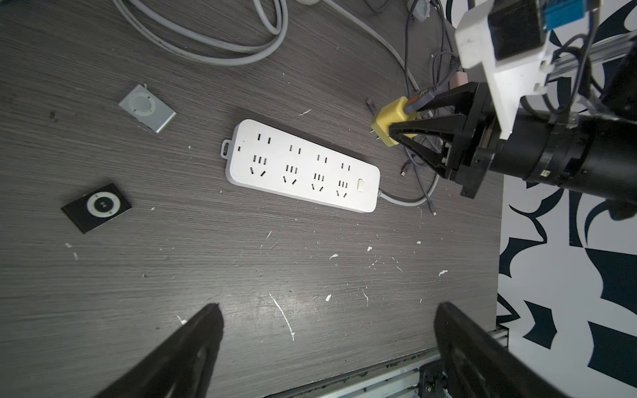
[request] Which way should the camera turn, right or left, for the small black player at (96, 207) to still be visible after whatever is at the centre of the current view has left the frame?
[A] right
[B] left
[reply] B
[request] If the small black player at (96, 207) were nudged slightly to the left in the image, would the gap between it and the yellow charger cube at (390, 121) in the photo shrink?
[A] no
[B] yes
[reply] A
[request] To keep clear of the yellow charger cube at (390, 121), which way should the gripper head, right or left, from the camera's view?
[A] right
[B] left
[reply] B
